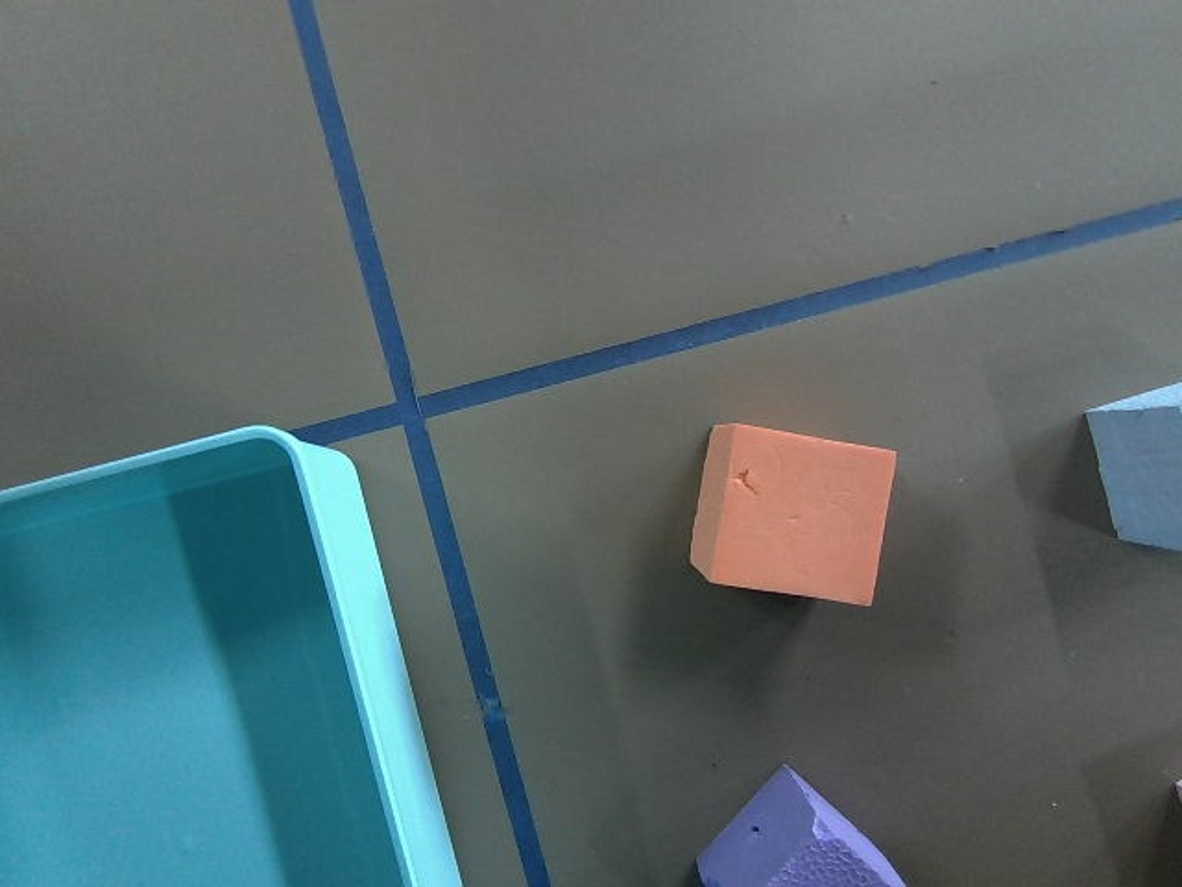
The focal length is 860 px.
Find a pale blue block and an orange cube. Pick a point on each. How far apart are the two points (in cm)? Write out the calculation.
Pale blue block: pixel (1134, 429), depth: about 36.1 cm
Orange cube: pixel (789, 522), depth: about 32.4 cm
Gap across the image: about 15.8 cm
Depth gap = 36.1 - 32.4 = 3.7 cm
Straight-line distance = sqrt(gap across the image^2 + depth gap^2) = sqrt(15.8^2 + 3.7^2) = 16.2 cm
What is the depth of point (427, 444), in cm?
37.7
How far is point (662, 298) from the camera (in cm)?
38.0
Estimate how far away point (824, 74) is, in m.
0.381
